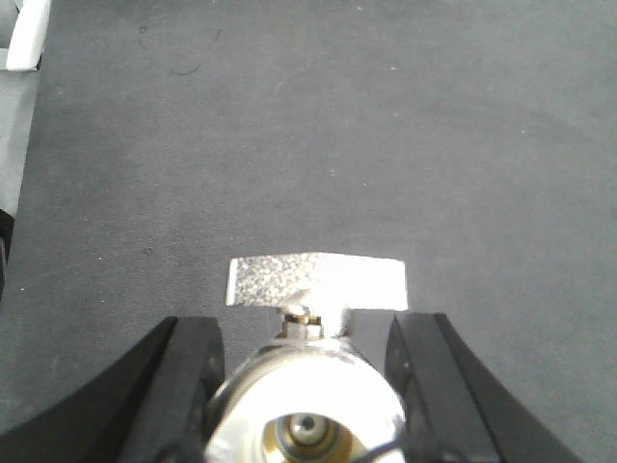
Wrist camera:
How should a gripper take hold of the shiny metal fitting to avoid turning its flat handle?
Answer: Grip it by the rounded body and keep clear of the flat handle.
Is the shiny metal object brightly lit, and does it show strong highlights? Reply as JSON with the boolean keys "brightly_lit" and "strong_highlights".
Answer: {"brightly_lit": true, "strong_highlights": true}
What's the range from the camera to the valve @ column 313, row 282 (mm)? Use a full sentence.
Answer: From where the picture was taken, the valve @ column 313, row 282 is about 118 mm away.
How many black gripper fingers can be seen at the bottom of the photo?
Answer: Two black gripper fingers can be seen.
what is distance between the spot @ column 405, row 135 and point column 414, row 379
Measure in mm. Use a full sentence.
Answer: The actual distance between the spot @ column 405, row 135 and point column 414, row 379 is close to 471 mm.
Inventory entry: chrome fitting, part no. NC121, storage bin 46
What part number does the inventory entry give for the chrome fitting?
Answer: NC121
